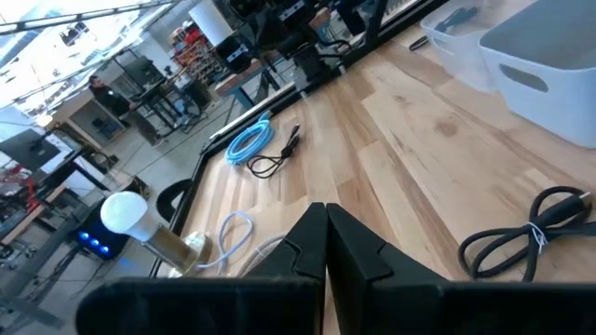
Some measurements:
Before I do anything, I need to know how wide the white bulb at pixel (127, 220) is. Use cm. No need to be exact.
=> 5
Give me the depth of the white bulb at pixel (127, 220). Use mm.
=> 407
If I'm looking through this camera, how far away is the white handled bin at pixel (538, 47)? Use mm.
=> 311
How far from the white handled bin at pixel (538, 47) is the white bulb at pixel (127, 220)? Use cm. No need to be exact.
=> 53
